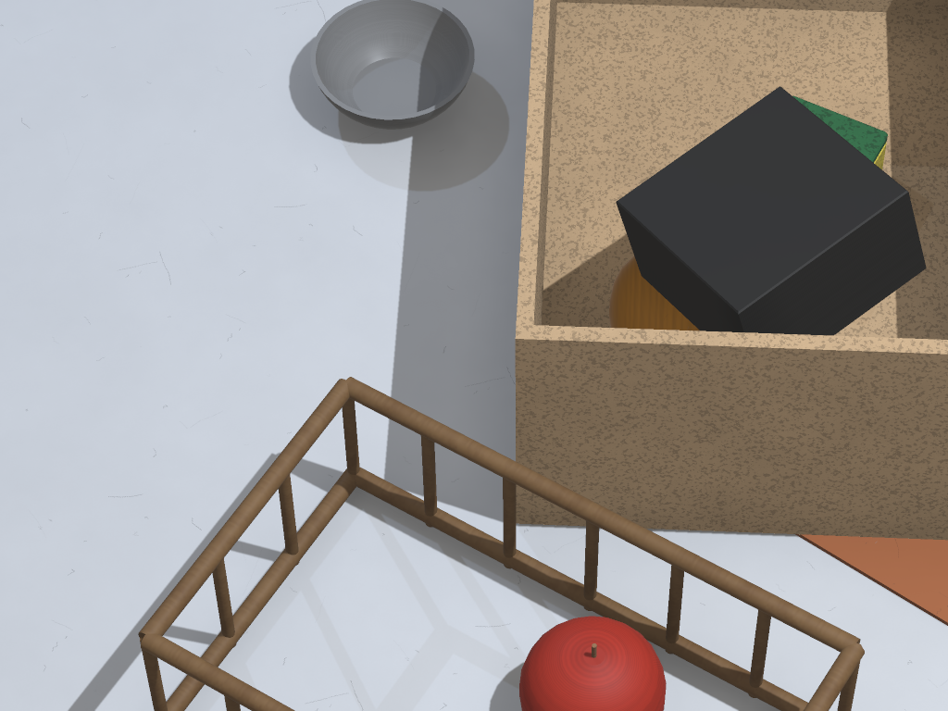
<question>By what amount is the bowl at column 392, row 61 deeper than the box at column 773, row 227 in feet? Digits only.</question>
<answer>0.9</answer>
<question>Range to the spot at pixel column 895, row 594 in feet? Digits only.</question>
<answer>5.2</answer>
<question>Give the depth of the spot at pixel column 75, row 522 relative to the camera. (Unit: feet) Digits only.</question>
<answer>5.3</answer>
<question>Which is closer: the spot at pixel column 218, row 682, the spot at pixel column 387, row 10?</question>
<answer>spot at pixel column 218, row 682</answer>
